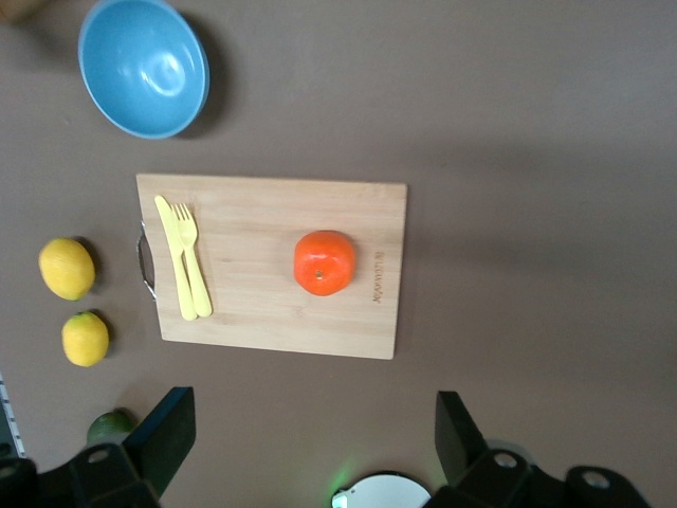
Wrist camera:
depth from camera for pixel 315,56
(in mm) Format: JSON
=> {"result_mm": 448}
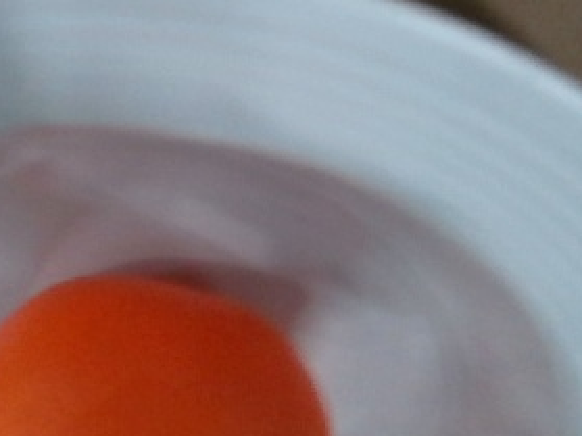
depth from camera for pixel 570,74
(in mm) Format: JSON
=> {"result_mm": 134}
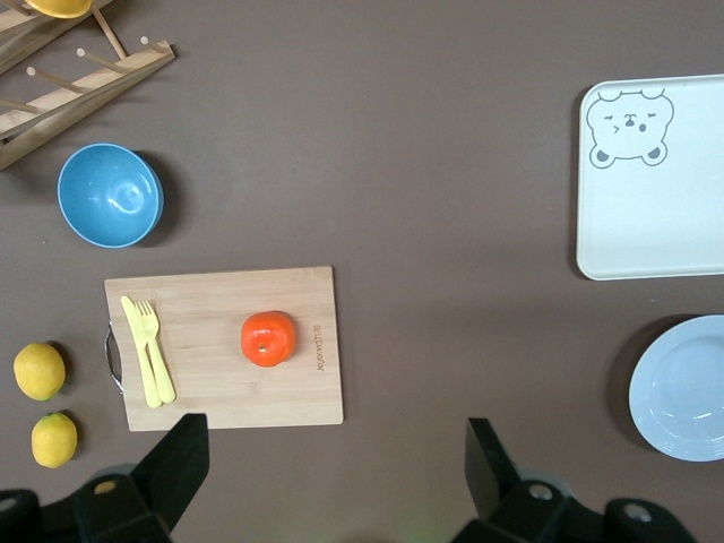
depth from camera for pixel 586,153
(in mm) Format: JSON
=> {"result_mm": 596}
